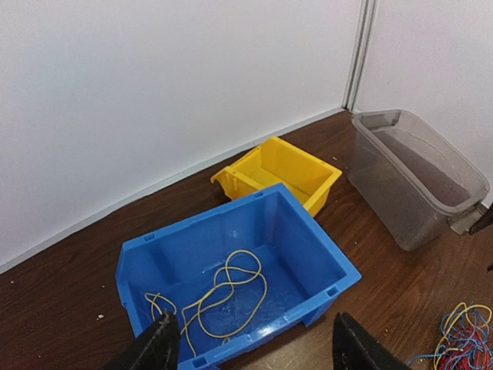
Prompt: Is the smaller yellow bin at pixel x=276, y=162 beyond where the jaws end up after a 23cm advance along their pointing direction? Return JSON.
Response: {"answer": true}

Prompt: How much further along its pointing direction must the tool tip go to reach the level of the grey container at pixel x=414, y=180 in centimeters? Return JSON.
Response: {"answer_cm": 22.3}

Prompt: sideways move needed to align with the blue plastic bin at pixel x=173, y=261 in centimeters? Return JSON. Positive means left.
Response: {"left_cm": 10.1}

